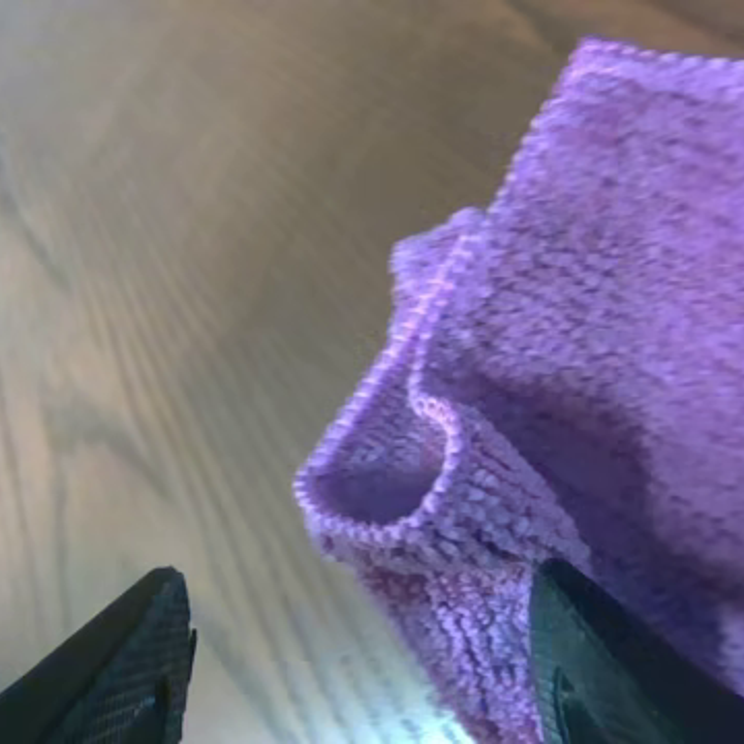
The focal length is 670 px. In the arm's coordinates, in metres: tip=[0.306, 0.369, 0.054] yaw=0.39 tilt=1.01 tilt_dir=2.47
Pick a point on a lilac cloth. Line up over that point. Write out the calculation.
Lilac cloth: at (687, 393)
Spot straight below the gripper: (373, 617)
Error right in the image: about 0.046 m
Error up in the image: about 0.028 m
Image right, in the arm's axes = (cos(yaw), sin(yaw)) = (cos(0.39), sin(0.39)) = (0.925, 0.380)
Image up, in the arm's axes = (-sin(yaw), cos(yaw)) = (-0.380, 0.925)
Move = error right * image right + error up * image up = 0.046 * (0.925, 0.380) + 0.028 * (-0.380, 0.925) = (0.032, 0.043) m
New position = tip + move = (0.306, 0.369) + (0.032, 0.043) = (0.338, 0.412) m
Length of the move = sqrt(0.032^2 + 0.043^2) = 0.054 m
Already lined up (within 0.02 m)? 0.054 >= 0.02, so no
